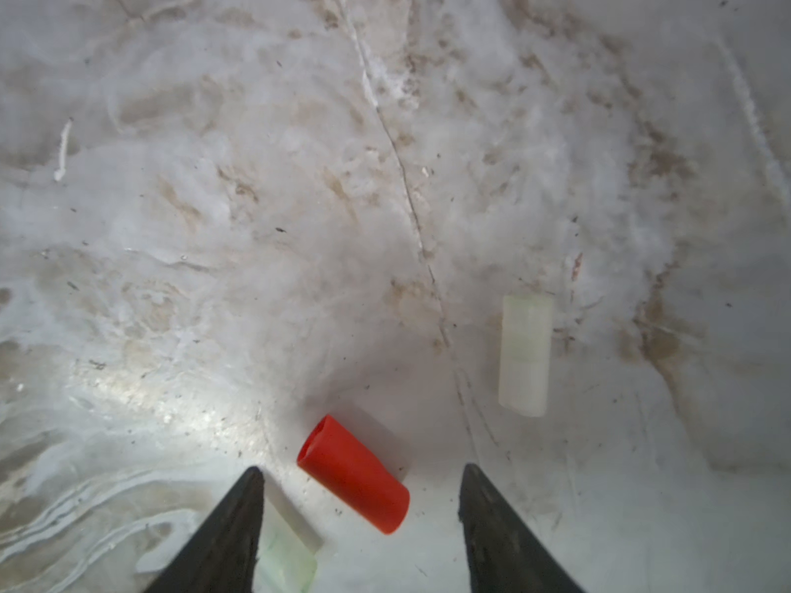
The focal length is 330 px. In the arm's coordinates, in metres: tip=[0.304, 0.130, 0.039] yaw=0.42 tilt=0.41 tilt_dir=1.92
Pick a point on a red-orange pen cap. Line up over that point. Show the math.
Red-orange pen cap: at (353, 475)
Spot straight below the gripper: (363, 451)
Offset right in the picture ≈ -0.003 m
Offset up in the picture ≈ -0.006 m
Picture right, in the arm's axes = (cos(yaw), sin(yaw)) = (cos(0.42), sin(0.42)) = (0.913, 0.408)
Picture up, in the arm's axes = (-sin(yaw), cos(yaw)) = (-0.408, 0.913)
Move = offset right × picture right + offset up × picture up = -0.003 × (0.913, 0.408) + (-0.006) × (-0.408, 0.913) = (0.000, -0.007) m
Target = tip + move = (0.304, 0.130) + (0.000, -0.007) = (0.304, 0.123) m
Distance to move = √(0.000² + (-0.007)²) = 0.007 m
Lined up before moving (within 0.02 m)? 0.007 < 0.02, so yes
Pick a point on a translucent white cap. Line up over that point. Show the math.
Translucent white cap: at (524, 354)
Spot straight below the gripper: (363, 451)
Offset right in the picture ≈ 0.057 m
Offset up in the picture ≈ 0.030 m
Picture right, in the arm's axes = (cos(yaw), sin(yaw)) = (cos(0.42), sin(0.42)) = (0.913, 0.408)
Picture up, in the arm's axes = (-sin(yaw), cos(yaw)) = (-0.408, 0.913)
Move = offset right × picture right + offset up × picture up = 0.057 × (0.913, 0.408) + 0.030 × (-0.408, 0.913) = (0.040, 0.051) m
Target = tip + move = (0.304, 0.130) + (0.040, 0.051) = (0.344, 0.181) m
Distance to move = √(0.040² + 0.051²) = 0.065 m
Lined up before moving (within 0.02 m)? 0.065 ≥ 0.02, so no
